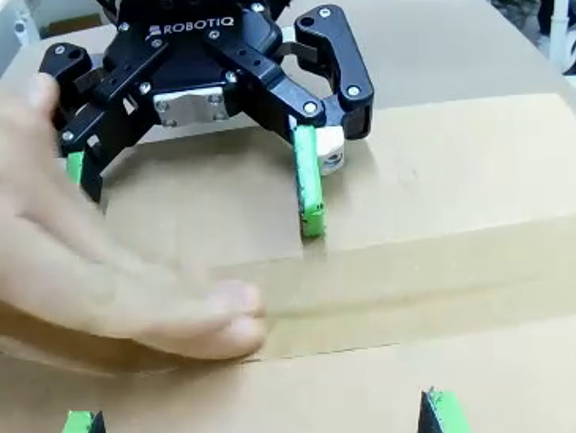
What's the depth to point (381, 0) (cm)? 65.1 centimetres.
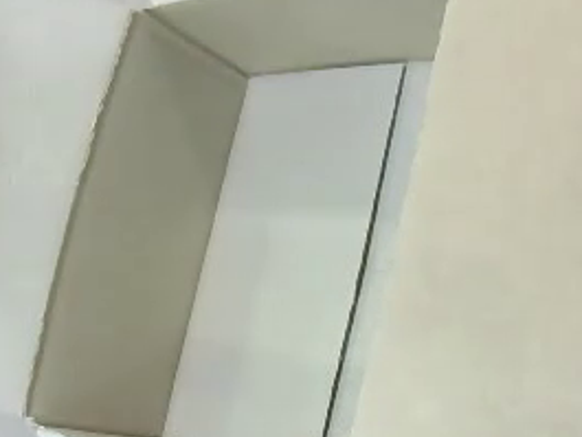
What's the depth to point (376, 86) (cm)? 45.6 centimetres.
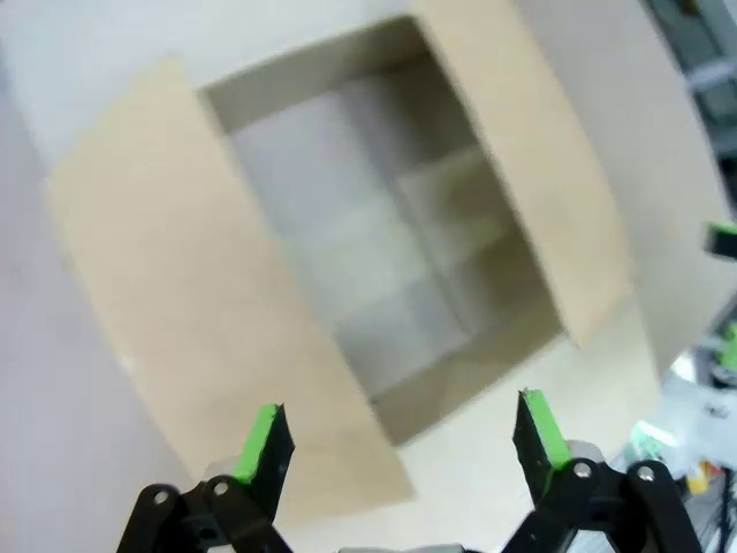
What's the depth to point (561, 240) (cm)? 23.7 centimetres.
